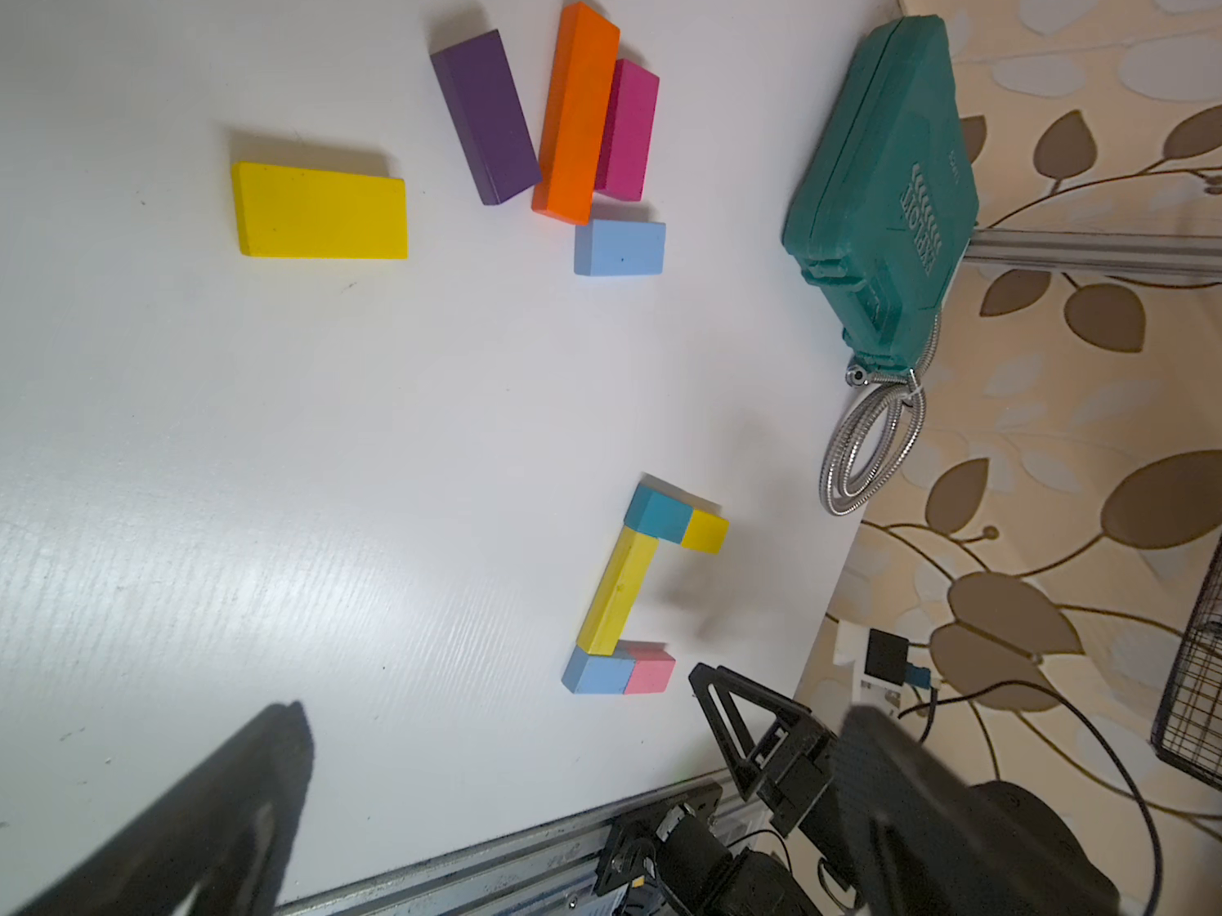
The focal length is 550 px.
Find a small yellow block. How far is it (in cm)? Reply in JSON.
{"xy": [709, 529], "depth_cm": 44.5}
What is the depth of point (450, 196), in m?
0.250
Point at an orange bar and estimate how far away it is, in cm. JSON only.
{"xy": [588, 39], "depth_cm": 26.1}
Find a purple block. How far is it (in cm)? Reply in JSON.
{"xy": [469, 66], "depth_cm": 23.0}
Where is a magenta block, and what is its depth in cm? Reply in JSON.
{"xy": [633, 96], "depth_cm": 28.5}
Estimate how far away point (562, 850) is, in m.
0.451
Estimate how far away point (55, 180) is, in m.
0.168
